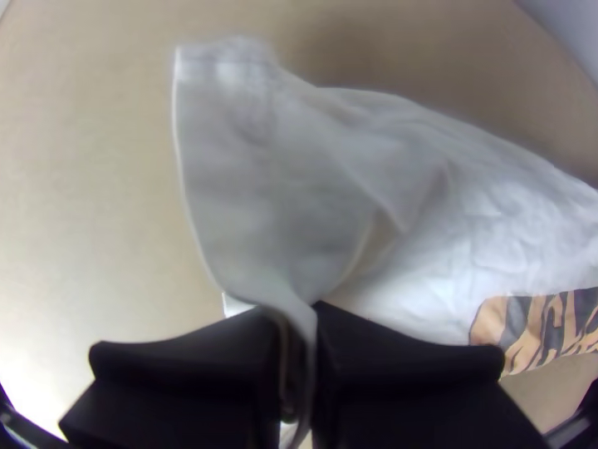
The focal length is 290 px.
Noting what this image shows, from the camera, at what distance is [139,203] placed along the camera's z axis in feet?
0.42

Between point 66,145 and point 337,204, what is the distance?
153 mm

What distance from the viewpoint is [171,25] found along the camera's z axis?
0.12 m

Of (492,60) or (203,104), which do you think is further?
(492,60)

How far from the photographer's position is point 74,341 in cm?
12.3

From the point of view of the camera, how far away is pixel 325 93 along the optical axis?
0.431 ft

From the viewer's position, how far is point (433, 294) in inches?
5.77

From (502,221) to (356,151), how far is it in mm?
102

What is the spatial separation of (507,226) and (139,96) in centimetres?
22.3

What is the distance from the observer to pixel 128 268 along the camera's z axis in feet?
0.42

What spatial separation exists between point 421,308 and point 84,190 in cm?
19.8

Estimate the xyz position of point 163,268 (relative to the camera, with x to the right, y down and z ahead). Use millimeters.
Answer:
(-68, 22, 131)

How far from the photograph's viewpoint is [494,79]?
157 mm

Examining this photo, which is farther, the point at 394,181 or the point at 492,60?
the point at 492,60

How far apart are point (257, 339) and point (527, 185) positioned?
18.5cm

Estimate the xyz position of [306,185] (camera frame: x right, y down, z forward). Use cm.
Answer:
(0.4, -1.8, 13.2)

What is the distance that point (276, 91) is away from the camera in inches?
5.09

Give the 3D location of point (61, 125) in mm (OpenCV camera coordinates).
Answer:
(-136, -58, 115)

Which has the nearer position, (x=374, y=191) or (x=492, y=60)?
(x=374, y=191)

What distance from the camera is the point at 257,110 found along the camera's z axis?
129 mm

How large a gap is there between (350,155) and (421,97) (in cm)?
6.6
